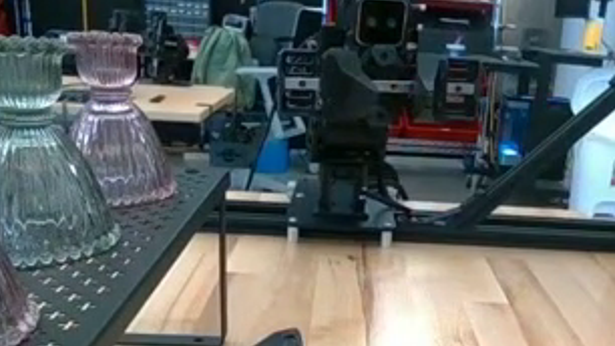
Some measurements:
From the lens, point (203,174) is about 46.4 cm away.
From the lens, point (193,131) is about 203.4 cm away.
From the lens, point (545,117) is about 384.8 cm away.
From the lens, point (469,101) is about 59.8 cm away.
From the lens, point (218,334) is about 51.4 cm away.
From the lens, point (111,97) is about 39.0 cm away.
